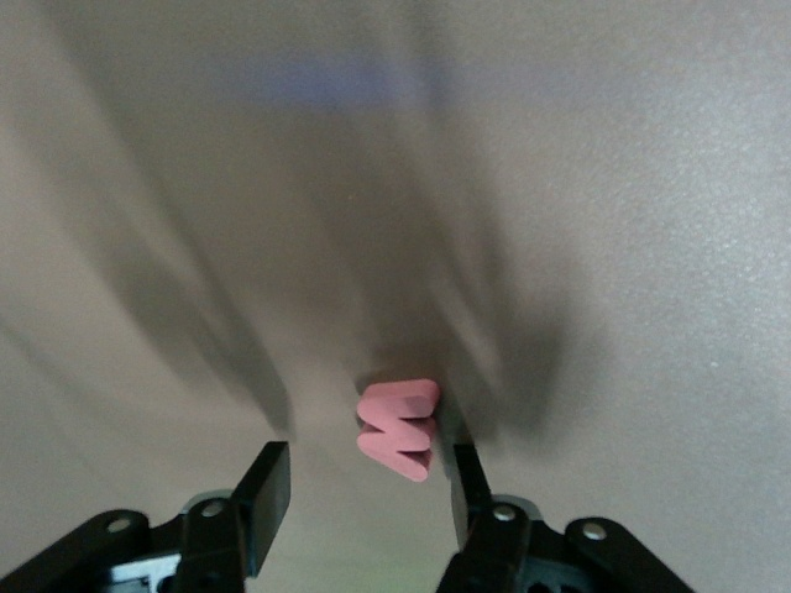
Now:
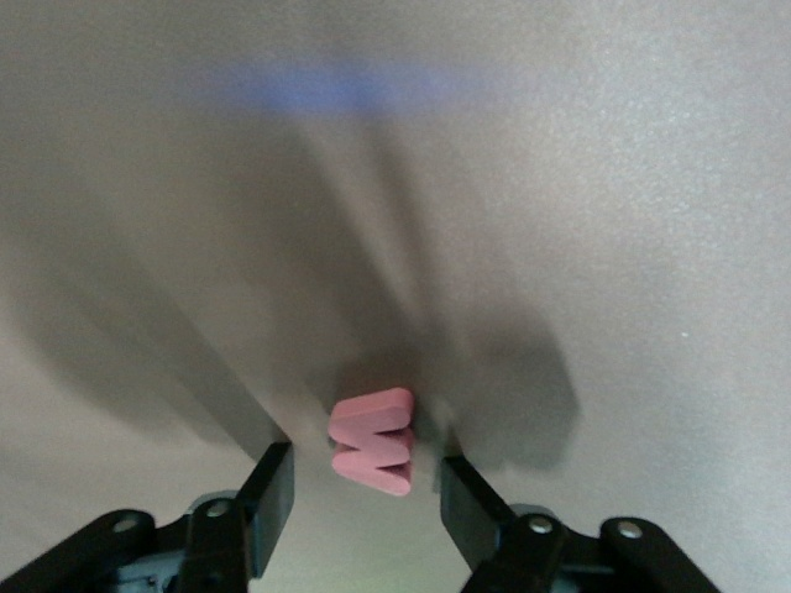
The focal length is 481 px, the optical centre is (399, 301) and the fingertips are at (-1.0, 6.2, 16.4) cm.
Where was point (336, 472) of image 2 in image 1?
[361, 450]
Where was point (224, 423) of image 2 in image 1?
[259, 398]
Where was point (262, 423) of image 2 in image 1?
[295, 400]
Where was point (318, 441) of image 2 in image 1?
[347, 420]
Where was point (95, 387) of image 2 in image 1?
[159, 346]
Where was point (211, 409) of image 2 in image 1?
[250, 384]
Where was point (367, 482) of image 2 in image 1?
[388, 464]
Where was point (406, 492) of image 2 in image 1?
[423, 478]
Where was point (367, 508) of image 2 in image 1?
[386, 491]
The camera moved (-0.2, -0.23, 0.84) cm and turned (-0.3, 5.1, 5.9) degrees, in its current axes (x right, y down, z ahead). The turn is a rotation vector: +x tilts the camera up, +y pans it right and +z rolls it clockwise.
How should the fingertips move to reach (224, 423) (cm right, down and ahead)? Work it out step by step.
In image 1: (259, 398)
Lens distortion: small
Corrected for the turn = (259, 398) rotated by (0.3, -5.1, -5.9) degrees = (223, 415)
Parallax in y = 415 - 423 = -8 px, too small to triangulate
Estimated depth ~ 15.0 cm
Right of the camera = (x - centre x) * depth / focal length = (224 - 399) * 15.0 / 481 = -5.5 cm
Down from the camera = (y - centre y) * depth / focal length = (423 - 301) * 15.0 / 481 = 3.8 cm
From the fingertips = (right, down, depth) - fingertips = (-5.5, 3.8, 15.0) - (-1.0, 6.2, 16.4) = (-4.5, -2.4, -1.4) cm
Between the fingers? no
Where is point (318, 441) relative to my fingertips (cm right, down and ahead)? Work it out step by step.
In image 1: (347, 420)
Lens distortion: small
Corrected for the turn = (347, 420) rotated by (0.3, -5.1, -5.9) degrees = (316, 426)
Parallax in y = 426 - 441 = -15 px
Pixels from centre = 426 - 301 = 125 px
Depth = (focal length * move down - pixels from centre * move ahead) / parallax = (481 * (-0.23) - 125 * 0.84) / (-15) = (-110.63 - 105) / (-15) = -215.63 / (-15) = 14.4 cm
Right of the camera = (x - centre x) * depth / focal length = (318 - 399) * 14.4 / 481 = -2.4 cm
Down from the camera = (y - centre y) * depth / focal length = (441 - 301) * 14.4 / 481 = 4.2 cm
From the fingertips = (right, down, depth) - fingertips = (-2.4, 4.2, 14.4) - (-1.0, 6.2, 16.4) = (-1.4, -2.0, -2.0) cm
Between the fingers? no
